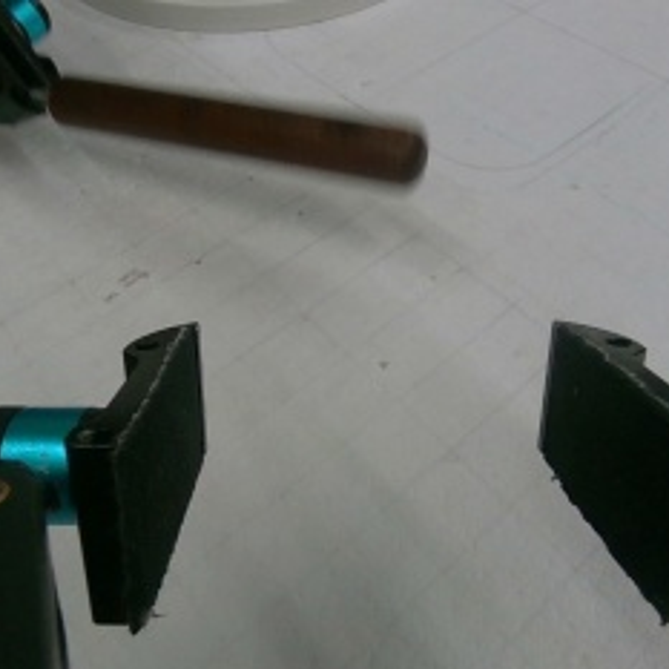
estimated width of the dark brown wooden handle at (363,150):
1.3 cm
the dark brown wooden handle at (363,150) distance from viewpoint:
17.0 cm
